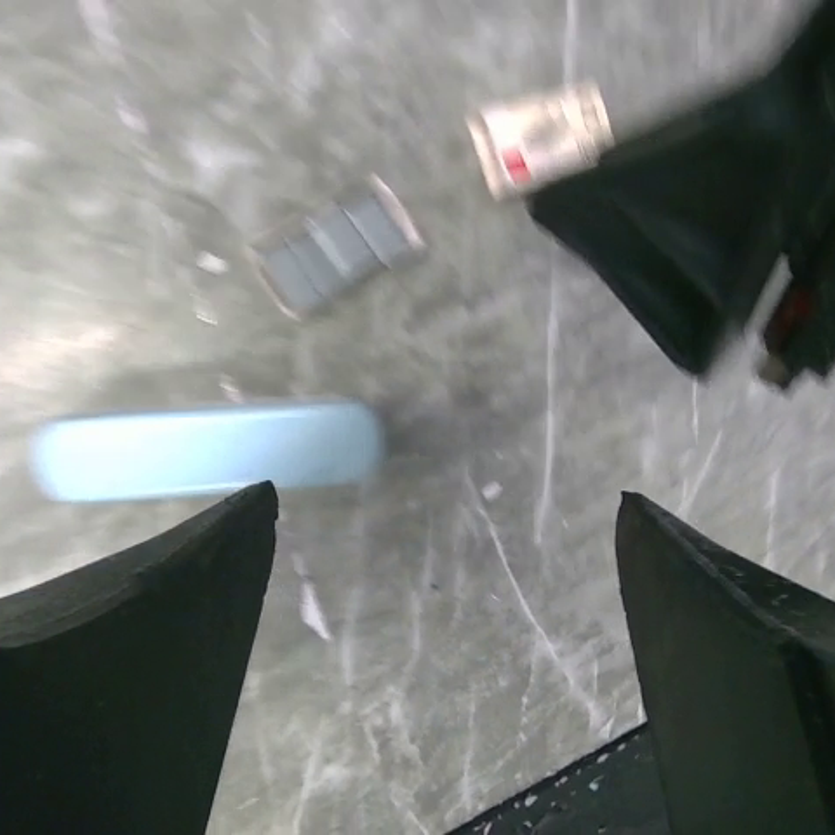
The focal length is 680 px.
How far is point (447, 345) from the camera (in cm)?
28.3
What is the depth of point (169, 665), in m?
0.098
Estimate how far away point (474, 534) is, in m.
0.290
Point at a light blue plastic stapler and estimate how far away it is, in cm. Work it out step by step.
Position in the image: (209, 451)
Edges: (31, 463), (383, 437)
Span in the image = sqrt((383 - 31)^2 + (463 - 437)^2) = 353 px
Real span: about 10.7 cm
Depth = focal length * real span / span in the image = 680 * 10.7 / 353 = 20.6 cm
